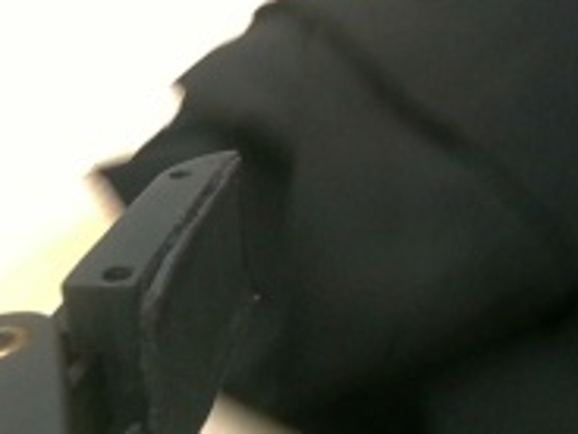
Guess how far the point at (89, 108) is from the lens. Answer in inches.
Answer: Its depth is about 9.2 in.
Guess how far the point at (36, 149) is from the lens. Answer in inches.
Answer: Its depth is about 8.8 in.
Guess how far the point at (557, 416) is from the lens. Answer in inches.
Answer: Its depth is about 6.3 in.
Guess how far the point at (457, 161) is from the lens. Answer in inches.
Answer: Its depth is about 7.7 in.
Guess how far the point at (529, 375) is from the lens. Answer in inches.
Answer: Its depth is about 6.4 in.
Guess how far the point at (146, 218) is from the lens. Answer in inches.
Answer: Its depth is about 3.3 in.
